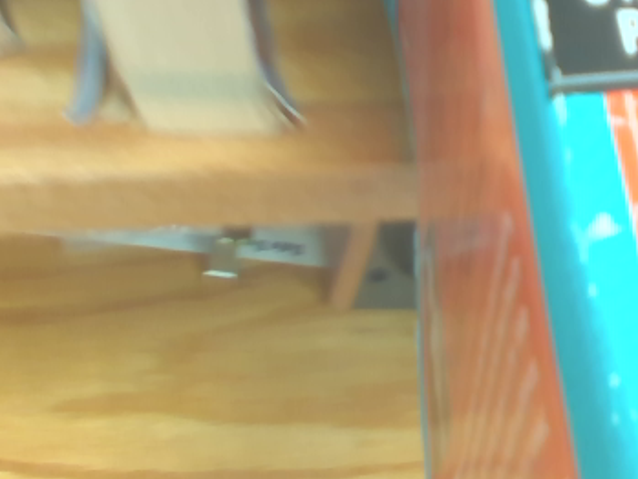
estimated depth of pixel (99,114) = 21.0 centimetres
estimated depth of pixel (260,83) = 20.4 centimetres
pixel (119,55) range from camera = 19.6 centimetres
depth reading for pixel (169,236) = 56.2 centimetres
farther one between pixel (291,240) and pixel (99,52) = pixel (291,240)
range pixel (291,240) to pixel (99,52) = 35.1 centimetres
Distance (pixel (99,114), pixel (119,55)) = 1.7 centimetres
